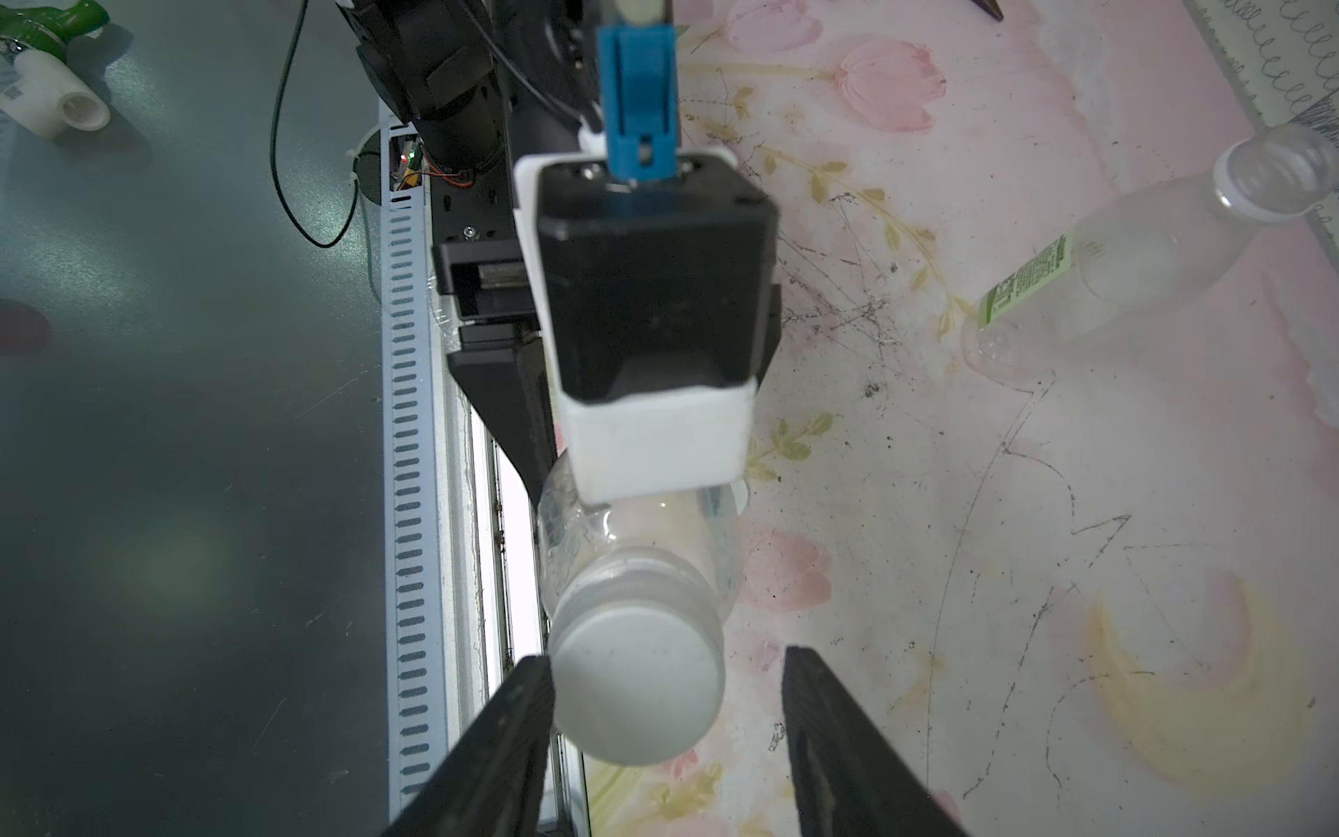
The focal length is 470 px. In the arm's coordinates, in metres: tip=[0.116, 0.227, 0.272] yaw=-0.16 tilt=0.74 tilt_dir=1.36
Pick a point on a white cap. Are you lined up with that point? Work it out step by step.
White cap: at (637, 699)
Spot straight below the gripper: (666, 676)
Error right in the picture ≈ -0.006 m
Error up in the picture ≈ -0.005 m
Picture right, in the arm's axes = (cos(yaw), sin(yaw)) = (cos(-0.16), sin(-0.16)) = (0.987, -0.159)
Picture up, in the arm's axes = (-sin(yaw), cos(yaw)) = (0.159, 0.987)
Move = error right · picture right + error up · picture up = -0.006 · (0.987, -0.159) + (-0.005) · (0.159, 0.987) = (-0.007, -0.004) m
Goal = tip + move = (0.116, 0.227) + (-0.007, -0.004) = (0.109, 0.223) m
Length of the move = √((-0.007)² + (-0.004)²) = 0.008 m
Lined up (within 0.02 m)? 0.008 < 0.02, so yes
